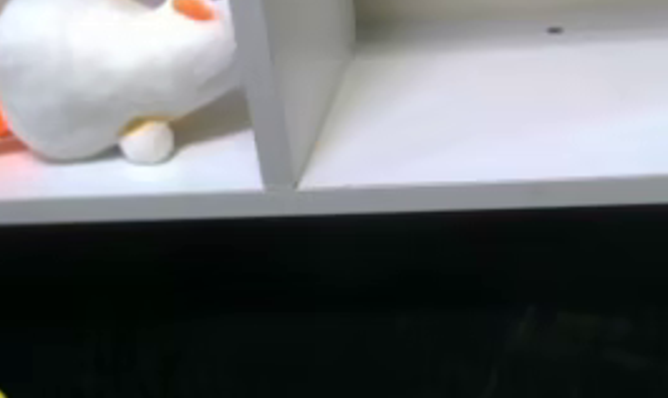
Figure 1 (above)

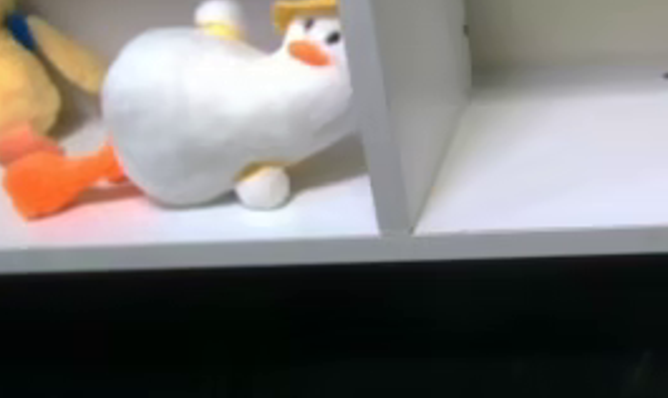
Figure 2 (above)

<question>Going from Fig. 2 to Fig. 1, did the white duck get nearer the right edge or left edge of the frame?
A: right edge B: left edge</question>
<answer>B</answer>
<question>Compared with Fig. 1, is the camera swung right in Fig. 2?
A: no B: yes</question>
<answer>A</answer>
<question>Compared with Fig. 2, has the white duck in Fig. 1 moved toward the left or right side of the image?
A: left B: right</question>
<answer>A</answer>
